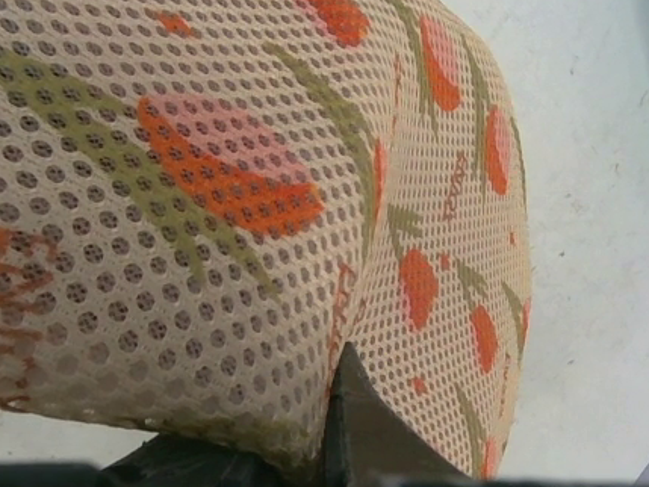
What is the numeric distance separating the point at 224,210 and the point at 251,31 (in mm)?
41

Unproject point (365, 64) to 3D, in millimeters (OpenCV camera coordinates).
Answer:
(8, -35, 130)

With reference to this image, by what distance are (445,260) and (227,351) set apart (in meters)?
0.108

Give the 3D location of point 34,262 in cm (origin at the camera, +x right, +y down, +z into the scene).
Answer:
(-3.3, 0.2, 7.4)

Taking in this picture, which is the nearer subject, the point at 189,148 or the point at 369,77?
the point at 189,148

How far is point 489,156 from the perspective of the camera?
203 mm

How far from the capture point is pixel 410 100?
0.529 ft

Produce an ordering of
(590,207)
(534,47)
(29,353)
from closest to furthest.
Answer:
1. (29,353)
2. (534,47)
3. (590,207)

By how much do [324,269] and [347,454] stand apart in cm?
2.9

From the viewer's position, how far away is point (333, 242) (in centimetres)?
10.1

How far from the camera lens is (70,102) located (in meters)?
0.086

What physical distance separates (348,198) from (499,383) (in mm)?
127

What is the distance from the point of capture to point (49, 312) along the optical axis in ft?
0.240

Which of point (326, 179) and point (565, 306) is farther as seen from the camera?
point (565, 306)

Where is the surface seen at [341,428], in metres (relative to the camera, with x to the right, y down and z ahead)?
(0.002, 0.026, 0.090)

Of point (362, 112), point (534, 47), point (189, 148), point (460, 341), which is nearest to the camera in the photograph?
point (189, 148)

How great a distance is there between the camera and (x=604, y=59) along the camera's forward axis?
0.430 meters

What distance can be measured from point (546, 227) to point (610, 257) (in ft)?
0.276

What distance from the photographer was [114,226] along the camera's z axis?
81 millimetres

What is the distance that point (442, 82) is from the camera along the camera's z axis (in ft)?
0.592

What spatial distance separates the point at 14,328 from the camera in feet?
0.234

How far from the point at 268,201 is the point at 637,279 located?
0.513 metres

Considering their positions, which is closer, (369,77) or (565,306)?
(369,77)
